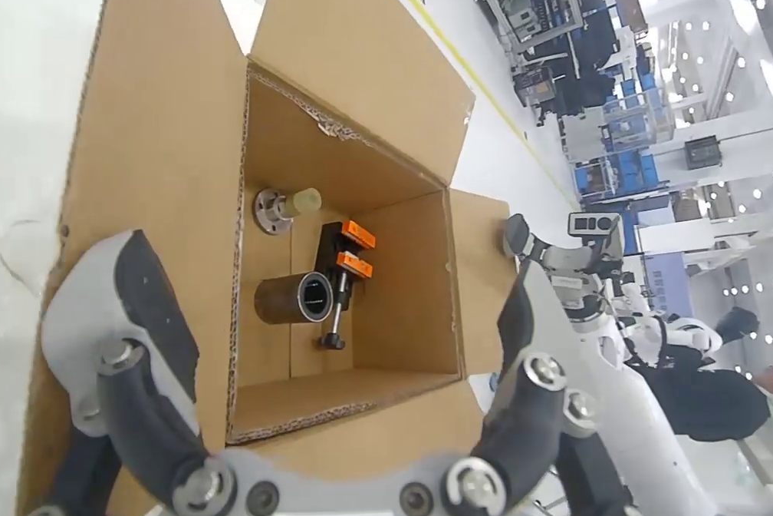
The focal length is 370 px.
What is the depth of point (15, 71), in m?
0.257
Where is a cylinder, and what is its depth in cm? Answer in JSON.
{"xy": [295, 299], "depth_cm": 36.4}
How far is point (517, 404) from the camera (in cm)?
7.6
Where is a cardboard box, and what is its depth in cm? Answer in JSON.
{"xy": [343, 101], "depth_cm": 29.6}
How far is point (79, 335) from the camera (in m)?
0.082
